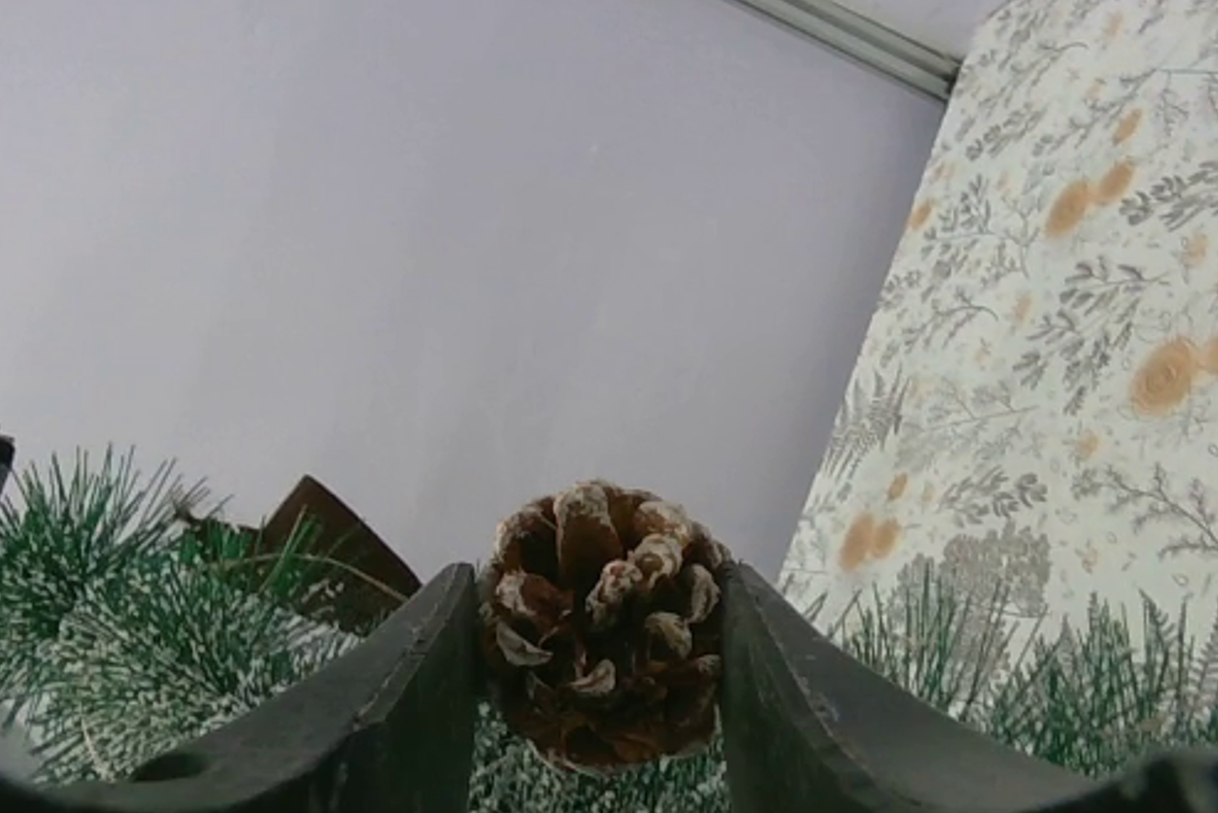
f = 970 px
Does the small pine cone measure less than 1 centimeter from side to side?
no
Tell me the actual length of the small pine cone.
4.0 centimeters
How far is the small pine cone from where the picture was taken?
13.6 centimeters
